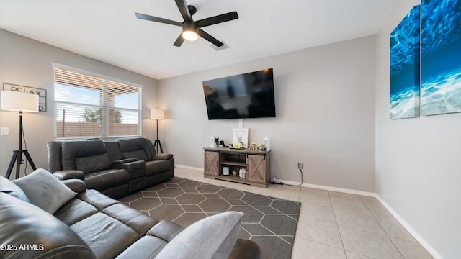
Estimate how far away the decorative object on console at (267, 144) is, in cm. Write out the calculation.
Opposite edges: (266, 136), (266, 150)
Physical span ≈ 30.9 cm
Span in pixels = 150 - 136 = 14 px
Focal length ≈ 160 px
Distance from the camera = focal length * physical span / span in pixels = 160 * 30.9 / 14 = 353.1 cm
